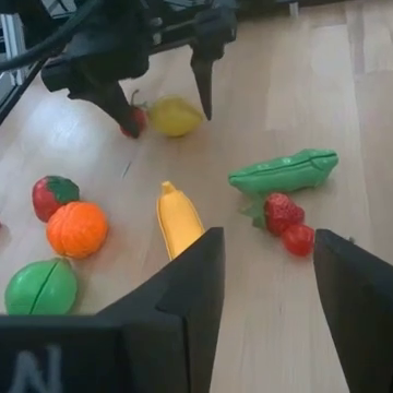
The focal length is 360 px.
forward gap from the fingertips along the approach axis to the green pea pod at (285, 173)	19 centimetres.
TCP lateral offset to the banana at (178, 222)	6 centimetres left.
the banana at (178, 222) distance along gripper axis	16 centimetres.
the green pea pod at (285, 173) sideways correction	3 centimetres right.
